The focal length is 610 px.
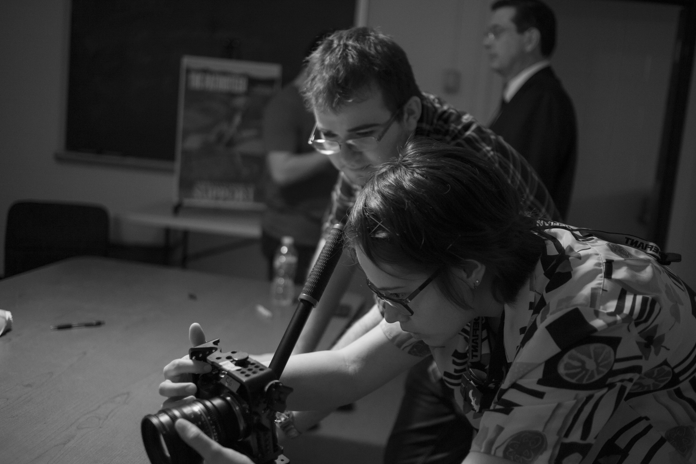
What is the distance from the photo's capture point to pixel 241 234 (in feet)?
11.2

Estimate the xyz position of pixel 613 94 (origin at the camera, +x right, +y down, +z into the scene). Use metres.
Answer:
(1.72, -0.89, 3.95)

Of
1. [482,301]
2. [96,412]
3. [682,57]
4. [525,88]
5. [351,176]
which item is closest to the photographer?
[482,301]

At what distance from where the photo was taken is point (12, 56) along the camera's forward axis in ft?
14.1

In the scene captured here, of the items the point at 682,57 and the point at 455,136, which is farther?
the point at 682,57

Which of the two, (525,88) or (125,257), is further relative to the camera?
(125,257)

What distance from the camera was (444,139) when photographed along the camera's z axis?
1463mm

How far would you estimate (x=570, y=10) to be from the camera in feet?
12.7

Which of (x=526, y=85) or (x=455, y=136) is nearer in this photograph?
(x=455, y=136)

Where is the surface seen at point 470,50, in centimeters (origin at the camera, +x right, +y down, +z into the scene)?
(75, -112, 376)

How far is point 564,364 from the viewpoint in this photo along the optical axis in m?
0.81

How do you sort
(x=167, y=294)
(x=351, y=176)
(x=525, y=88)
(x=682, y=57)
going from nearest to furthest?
(x=351, y=176), (x=167, y=294), (x=525, y=88), (x=682, y=57)

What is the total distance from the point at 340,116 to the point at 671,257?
0.70 metres

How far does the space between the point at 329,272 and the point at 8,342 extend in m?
0.85

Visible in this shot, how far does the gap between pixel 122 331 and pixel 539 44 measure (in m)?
2.00

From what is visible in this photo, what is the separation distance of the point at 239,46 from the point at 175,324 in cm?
272

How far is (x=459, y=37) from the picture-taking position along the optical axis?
3.76m

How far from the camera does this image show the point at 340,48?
1376 mm

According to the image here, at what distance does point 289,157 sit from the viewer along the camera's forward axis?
2.77m

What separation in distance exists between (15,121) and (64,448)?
3973mm

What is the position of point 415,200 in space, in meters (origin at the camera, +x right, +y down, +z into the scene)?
(0.10, -0.05, 0.87)

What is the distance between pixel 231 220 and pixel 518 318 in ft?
9.36

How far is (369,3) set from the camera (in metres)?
3.82
